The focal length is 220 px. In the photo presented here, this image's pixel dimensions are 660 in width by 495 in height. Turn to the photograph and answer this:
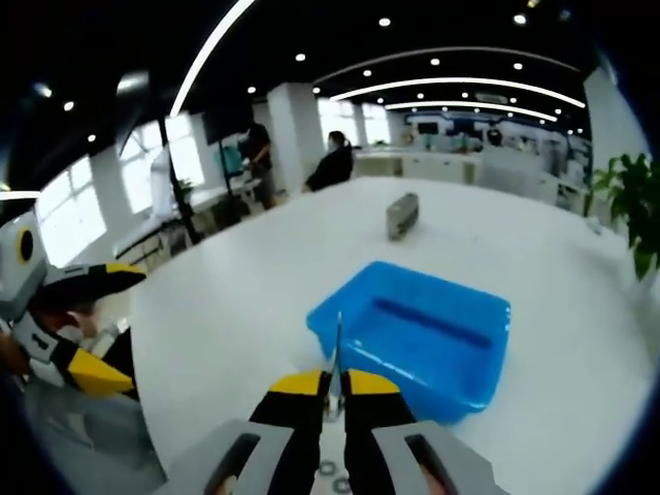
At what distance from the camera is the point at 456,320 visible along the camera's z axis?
0.21m

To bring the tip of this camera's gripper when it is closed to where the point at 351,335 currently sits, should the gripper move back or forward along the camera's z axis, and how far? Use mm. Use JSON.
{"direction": "forward", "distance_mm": 109}

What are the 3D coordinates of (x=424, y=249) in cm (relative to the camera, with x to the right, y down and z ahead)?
(16.7, -2.6, 37.7)

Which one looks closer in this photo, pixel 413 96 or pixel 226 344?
pixel 226 344

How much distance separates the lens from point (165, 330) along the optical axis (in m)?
0.27

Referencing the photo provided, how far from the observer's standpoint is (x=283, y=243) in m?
0.49

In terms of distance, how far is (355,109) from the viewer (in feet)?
15.19

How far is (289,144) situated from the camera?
131.47 inches

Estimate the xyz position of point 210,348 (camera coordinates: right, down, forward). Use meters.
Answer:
(-0.158, 0.110, 0.239)

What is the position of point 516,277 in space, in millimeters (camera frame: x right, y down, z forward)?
(292, 23, 260)

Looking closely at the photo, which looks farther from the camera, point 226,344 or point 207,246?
point 207,246

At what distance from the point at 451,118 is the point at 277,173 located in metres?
4.09

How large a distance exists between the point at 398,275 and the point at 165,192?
0.72m

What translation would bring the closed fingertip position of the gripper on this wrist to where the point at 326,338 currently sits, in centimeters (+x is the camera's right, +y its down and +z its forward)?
(-1.0, 0.4, 5.8)

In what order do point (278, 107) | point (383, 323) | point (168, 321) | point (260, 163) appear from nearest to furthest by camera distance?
point (383, 323) → point (168, 321) → point (260, 163) → point (278, 107)

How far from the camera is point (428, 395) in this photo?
0.13 m

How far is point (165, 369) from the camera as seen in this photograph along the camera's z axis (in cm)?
20.4

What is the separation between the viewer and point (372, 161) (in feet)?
10.08

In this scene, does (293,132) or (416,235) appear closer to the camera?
(416,235)

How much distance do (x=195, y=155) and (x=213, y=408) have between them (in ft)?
14.31

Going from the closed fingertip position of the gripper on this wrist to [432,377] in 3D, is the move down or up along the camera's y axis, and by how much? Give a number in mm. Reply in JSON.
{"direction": "down", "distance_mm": 45}

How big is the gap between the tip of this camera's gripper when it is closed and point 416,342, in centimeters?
12.0

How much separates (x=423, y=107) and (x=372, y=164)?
3.45 metres

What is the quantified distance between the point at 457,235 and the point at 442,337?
279 mm

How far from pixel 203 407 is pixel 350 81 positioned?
510.0 centimetres

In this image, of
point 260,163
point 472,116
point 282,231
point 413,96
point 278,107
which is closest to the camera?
point 282,231

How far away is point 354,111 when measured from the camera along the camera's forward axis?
463.4 cm
